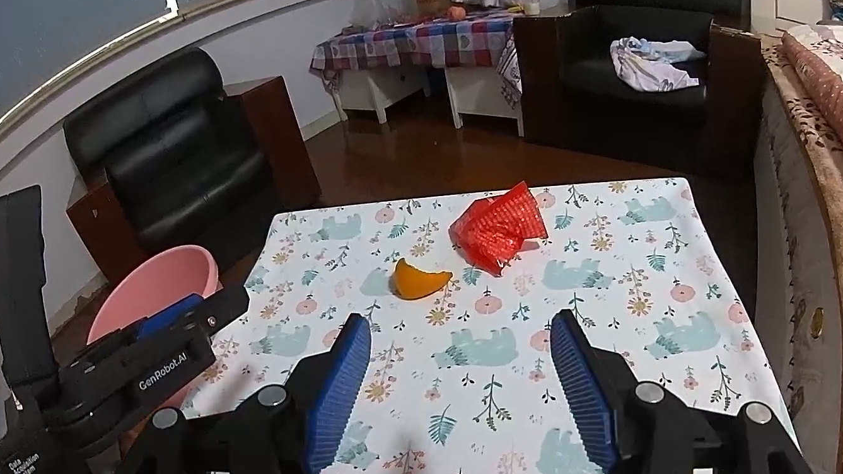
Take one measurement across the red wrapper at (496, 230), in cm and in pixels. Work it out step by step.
Actual size: about 8.7 cm
Opposite edges: (465, 256), (535, 199)
Apparent size = sqrt((535 - 465)^2 + (256 - 199)^2) = 90 px
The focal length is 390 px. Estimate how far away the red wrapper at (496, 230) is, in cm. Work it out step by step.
Distance = focal length * actual size / apparent size = 390 * 8.7 / 90 = 37.7 cm
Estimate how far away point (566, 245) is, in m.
0.368
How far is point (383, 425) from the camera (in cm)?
24.7
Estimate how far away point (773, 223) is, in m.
0.654
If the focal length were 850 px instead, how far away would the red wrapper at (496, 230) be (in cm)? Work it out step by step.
Distance = focal length * actual size / apparent size = 850 * 8.7 / 90 = 82.2 cm
